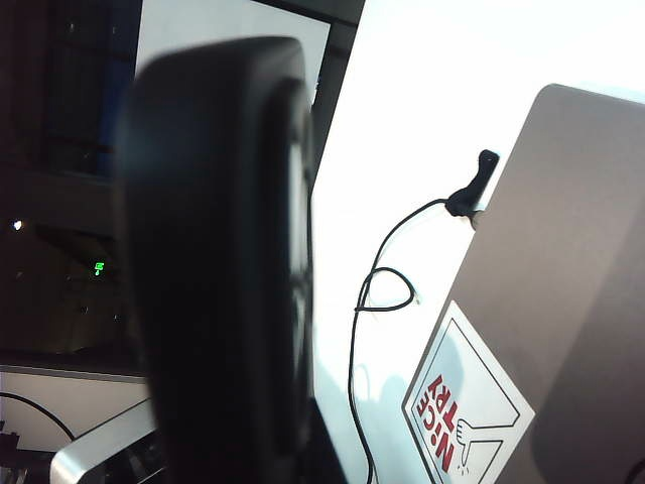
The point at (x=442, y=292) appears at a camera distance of 341 mm.
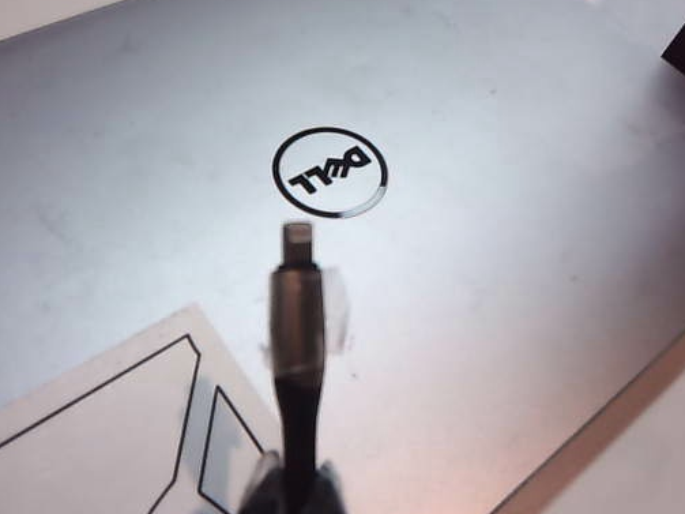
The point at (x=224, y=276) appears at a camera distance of 189 mm.
